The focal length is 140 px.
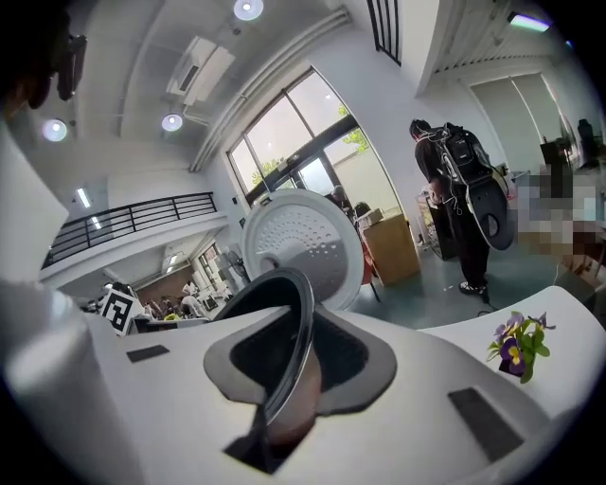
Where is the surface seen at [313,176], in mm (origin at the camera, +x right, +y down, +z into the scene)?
(227, -1328, 2984)

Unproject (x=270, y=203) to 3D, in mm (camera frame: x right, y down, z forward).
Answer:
(-64, -66, 269)

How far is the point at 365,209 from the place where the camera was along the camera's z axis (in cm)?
232.9

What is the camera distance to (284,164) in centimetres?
313.1

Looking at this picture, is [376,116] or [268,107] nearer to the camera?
[376,116]

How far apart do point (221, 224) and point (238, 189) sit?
1.219 m

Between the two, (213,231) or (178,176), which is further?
(213,231)

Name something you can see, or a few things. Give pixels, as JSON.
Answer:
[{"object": "backpack", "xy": [463, 150]}]

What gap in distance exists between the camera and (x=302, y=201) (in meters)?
0.241

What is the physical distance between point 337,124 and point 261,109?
2.120 m

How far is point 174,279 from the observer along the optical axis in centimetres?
508.4

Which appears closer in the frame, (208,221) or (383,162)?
(383,162)

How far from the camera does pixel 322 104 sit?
235.8cm

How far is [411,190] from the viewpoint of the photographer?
1987mm

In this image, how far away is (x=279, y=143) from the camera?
3058 mm

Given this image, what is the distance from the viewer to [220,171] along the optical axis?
3.856 meters

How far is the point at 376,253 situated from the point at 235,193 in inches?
152.12

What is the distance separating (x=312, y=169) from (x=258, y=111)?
7.369 ft
